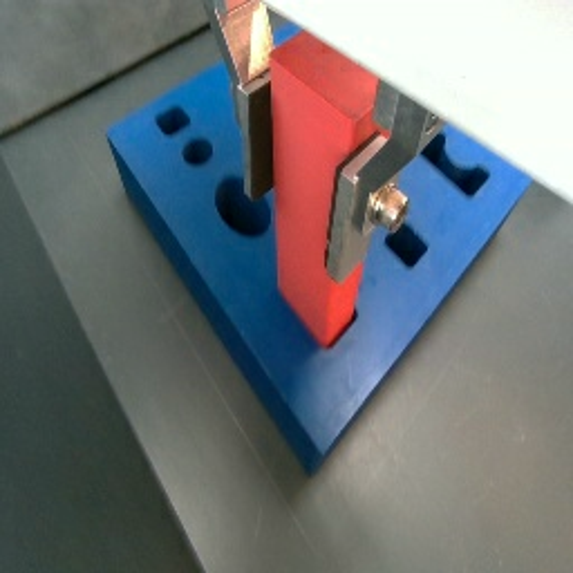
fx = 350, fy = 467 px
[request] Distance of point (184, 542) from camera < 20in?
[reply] Yes.
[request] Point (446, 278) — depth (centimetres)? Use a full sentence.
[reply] The estimated depth of point (446, 278) from the camera is 21.6cm.
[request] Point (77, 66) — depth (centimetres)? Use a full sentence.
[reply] In this image, the depth of point (77, 66) is roughly 34.0cm.
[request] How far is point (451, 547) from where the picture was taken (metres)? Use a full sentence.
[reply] Measured from the camera, point (451, 547) is 0.199m away.
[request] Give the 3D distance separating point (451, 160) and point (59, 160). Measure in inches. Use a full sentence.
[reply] The straight-line distance between point (451, 160) and point (59, 160) is 12.9in.
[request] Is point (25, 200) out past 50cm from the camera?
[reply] No.
